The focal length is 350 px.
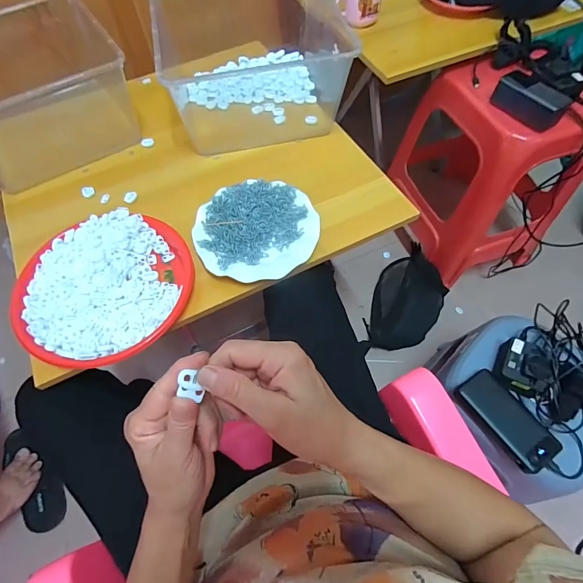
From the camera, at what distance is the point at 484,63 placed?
767 millimetres

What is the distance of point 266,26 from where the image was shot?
1.037 m

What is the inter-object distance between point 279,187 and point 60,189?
14.42 inches

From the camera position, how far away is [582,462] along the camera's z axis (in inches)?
21.89

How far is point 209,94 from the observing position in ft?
2.270

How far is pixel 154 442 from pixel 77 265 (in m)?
0.322

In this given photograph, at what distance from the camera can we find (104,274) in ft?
1.556

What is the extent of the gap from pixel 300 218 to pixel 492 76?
22.45 inches

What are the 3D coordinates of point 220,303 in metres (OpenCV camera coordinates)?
(-0.098, 0.018, 0.483)

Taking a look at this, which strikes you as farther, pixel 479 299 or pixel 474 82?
pixel 479 299

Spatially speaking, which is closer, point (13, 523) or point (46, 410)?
point (46, 410)

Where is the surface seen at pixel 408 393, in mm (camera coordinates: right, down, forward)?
(142, 124, 431)

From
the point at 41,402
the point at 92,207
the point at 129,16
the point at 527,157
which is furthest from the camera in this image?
the point at 129,16

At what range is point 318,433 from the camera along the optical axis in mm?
229

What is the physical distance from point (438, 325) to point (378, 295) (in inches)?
7.05

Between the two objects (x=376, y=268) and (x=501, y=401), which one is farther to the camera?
(x=376, y=268)

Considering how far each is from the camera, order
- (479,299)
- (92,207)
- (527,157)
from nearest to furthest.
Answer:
(92,207)
(527,157)
(479,299)

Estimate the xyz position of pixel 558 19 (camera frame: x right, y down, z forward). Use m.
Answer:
(0.588, -0.598, 0.817)

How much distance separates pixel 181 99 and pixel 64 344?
1.608ft

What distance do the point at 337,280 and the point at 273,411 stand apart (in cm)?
84.3

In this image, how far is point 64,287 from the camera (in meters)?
0.453

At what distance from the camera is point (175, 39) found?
68.4 centimetres

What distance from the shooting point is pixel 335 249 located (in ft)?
1.797
